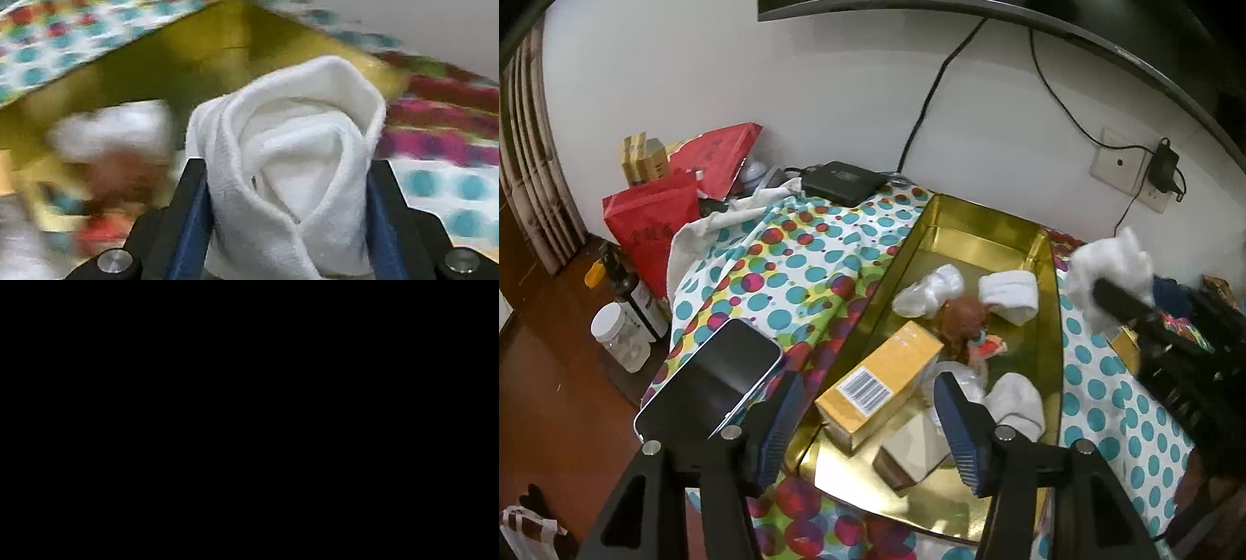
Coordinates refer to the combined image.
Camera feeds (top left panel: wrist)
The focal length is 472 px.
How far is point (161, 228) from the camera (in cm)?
8.2
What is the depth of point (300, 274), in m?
0.082
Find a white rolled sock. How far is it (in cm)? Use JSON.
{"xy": [297, 169], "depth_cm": 8.9}
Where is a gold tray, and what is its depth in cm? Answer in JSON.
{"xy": [229, 25], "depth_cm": 36.0}
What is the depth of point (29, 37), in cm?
37.1
